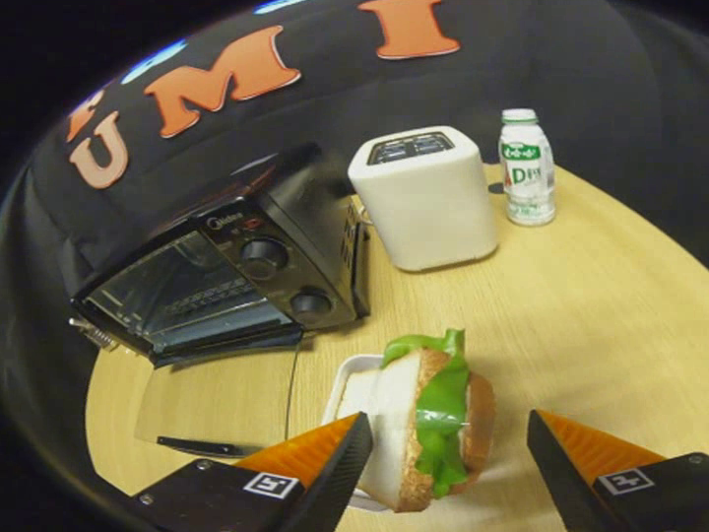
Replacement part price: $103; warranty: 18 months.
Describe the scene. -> A rounded, light wood table holds a black toaster oven with its door open, a white toaster and a white bottle with green lettering. In front, a sandwich with bread and green leaves sits on a white dish between two gripper jaws. Behind the table is a dark curtain with large orange letters.
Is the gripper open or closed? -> The gripper is open.
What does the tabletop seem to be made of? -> Light-coloured wood
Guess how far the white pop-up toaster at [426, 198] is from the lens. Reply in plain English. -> 28.5 cm.
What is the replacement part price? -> $103
